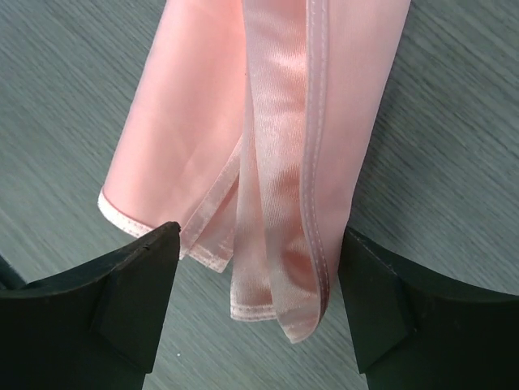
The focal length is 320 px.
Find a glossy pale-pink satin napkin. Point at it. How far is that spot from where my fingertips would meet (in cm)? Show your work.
Where the fingertips would meet: pixel (254, 233), depth ~ 14.9 cm
Glossy pale-pink satin napkin: pixel (242, 146), depth ~ 14.0 cm
Ahead = object depth - fingertip depth = 14.0 - 14.9 = -0.9 cm
Right of the fingertips ~ -0.5 cm
Down from the fingertips ~ -3.9 cm
Straight-line distance = sqrt(ahead**2 + right**2 + down**2) = sqrt((-0.9)**2 + (-0.5)**2 + (-3.9)**2) = 4.0 cm
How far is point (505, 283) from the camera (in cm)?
13.9
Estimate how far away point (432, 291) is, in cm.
7.2
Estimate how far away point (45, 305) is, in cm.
5.9
